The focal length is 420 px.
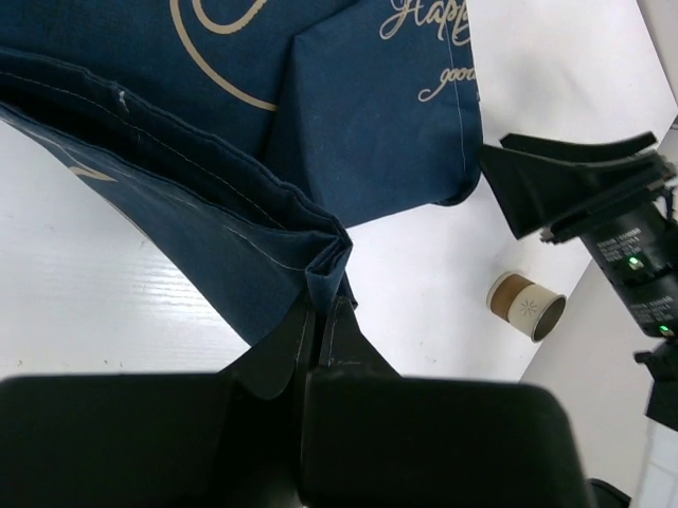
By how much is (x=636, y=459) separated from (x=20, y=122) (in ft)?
3.304

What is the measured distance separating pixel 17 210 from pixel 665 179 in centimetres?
39.9

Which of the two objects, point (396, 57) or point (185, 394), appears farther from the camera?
point (396, 57)

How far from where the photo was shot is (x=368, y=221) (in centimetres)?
38.7

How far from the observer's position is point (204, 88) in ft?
0.858

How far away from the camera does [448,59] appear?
0.334 m

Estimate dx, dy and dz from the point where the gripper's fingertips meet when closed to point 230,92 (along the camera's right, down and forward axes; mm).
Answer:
(-65, -125, 122)

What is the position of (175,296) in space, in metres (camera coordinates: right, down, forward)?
(-0.124, 0.030, 0.315)

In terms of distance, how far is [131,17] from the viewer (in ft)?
0.734

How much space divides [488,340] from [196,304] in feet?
1.685

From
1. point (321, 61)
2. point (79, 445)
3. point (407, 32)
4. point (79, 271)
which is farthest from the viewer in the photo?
point (407, 32)

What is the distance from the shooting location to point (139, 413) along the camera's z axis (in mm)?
33

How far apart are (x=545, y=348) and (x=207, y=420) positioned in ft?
3.259

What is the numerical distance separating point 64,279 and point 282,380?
0.251 metres

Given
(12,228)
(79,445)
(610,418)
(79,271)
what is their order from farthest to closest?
(610,418) > (79,271) > (12,228) > (79,445)

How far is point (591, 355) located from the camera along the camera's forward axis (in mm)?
840

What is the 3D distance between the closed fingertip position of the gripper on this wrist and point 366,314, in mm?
313

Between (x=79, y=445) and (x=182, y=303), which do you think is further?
(x=182, y=303)

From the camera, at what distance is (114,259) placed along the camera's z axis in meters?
0.276

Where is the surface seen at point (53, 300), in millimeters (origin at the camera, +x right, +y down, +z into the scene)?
(-183, 27, 265)

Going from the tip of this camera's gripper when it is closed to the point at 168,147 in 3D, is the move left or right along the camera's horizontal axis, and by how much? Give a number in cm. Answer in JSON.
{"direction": "left", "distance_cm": 7.8}

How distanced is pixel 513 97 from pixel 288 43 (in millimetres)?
281

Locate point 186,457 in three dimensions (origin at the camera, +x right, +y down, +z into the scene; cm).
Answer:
(-1.3, 1.7, 3.4)

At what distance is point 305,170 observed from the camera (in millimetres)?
312

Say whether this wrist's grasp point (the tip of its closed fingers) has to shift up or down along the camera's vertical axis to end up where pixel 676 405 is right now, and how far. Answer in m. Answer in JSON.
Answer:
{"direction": "down", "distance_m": 0.093}

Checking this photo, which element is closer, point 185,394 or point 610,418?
point 185,394

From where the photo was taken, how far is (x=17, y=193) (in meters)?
0.229
